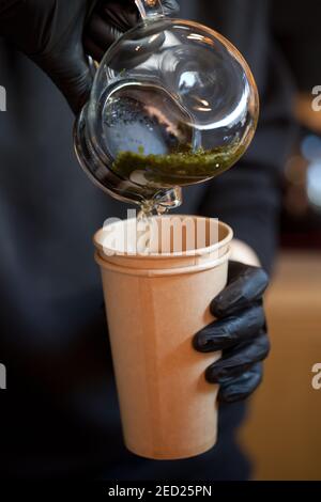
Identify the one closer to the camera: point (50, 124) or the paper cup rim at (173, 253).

The paper cup rim at (173, 253)

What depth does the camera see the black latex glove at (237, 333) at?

75.6 cm

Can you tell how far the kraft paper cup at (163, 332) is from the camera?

70.7 cm

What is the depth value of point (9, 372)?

87.5 cm

